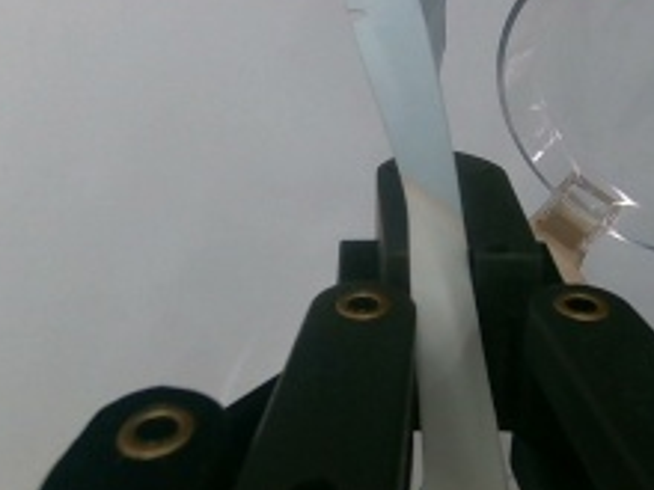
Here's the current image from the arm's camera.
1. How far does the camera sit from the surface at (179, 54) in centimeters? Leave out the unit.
31.9
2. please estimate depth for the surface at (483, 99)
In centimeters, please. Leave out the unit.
30.7
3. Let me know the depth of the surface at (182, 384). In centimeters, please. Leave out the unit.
26.2
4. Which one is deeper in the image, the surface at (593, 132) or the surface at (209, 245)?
surface at (209, 245)
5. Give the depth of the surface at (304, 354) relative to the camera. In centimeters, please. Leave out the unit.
7.1
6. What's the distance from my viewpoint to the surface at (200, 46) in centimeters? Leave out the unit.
32.0
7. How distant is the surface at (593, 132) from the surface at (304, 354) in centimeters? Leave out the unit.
11.3
